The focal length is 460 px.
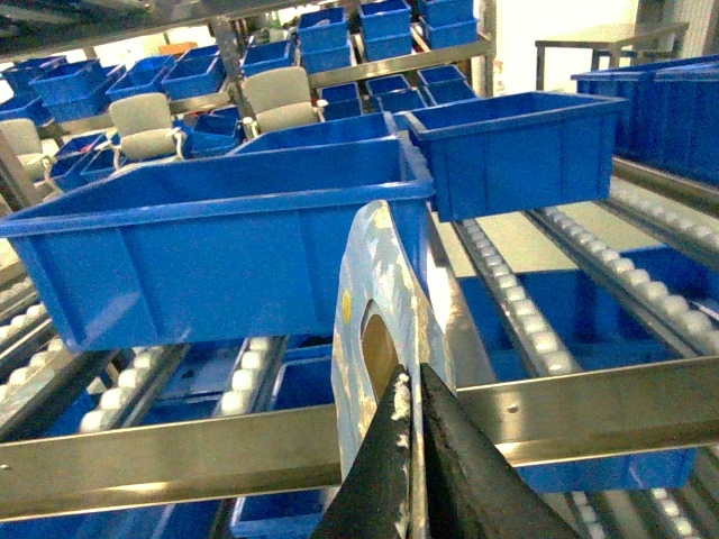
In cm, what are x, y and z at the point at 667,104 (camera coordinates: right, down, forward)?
(52.3, -30.2, 79.1)

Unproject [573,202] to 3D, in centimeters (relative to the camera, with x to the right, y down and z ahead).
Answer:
(38.3, -13.9, 85.2)

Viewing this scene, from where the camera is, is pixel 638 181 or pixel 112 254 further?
pixel 638 181

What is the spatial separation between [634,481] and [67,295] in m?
0.862

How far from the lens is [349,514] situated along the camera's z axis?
2.39 inches

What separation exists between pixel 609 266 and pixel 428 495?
0.621m

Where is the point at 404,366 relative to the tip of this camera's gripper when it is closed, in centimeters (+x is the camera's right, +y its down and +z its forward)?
(-0.1, -0.2, 0.1)

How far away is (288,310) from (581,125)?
2.044 ft

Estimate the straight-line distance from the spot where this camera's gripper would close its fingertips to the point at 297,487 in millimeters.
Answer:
363

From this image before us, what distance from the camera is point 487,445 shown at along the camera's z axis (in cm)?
7.2

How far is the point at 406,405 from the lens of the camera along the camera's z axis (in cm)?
8.1

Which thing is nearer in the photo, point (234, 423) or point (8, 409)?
point (234, 423)

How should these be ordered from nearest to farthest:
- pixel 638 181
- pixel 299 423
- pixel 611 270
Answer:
1. pixel 299 423
2. pixel 611 270
3. pixel 638 181

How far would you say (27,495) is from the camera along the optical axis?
0.431 m

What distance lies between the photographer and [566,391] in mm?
381

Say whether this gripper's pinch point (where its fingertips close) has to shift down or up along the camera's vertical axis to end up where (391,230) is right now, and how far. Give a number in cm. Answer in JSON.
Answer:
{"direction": "up", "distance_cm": 3.7}

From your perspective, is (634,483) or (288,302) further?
(634,483)

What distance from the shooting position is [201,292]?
0.511 metres

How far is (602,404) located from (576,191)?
0.577m

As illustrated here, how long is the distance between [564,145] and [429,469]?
2.784 ft

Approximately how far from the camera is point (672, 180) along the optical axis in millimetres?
789

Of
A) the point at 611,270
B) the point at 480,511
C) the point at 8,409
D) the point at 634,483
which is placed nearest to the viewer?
the point at 480,511

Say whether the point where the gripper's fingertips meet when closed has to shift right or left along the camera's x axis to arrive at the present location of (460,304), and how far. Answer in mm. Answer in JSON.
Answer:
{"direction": "right", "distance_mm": 100}

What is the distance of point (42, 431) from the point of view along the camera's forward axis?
0.496 meters

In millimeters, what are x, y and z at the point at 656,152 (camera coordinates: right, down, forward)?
(540, -235, 849)

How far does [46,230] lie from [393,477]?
545 millimetres

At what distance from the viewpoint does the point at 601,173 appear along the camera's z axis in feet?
2.704
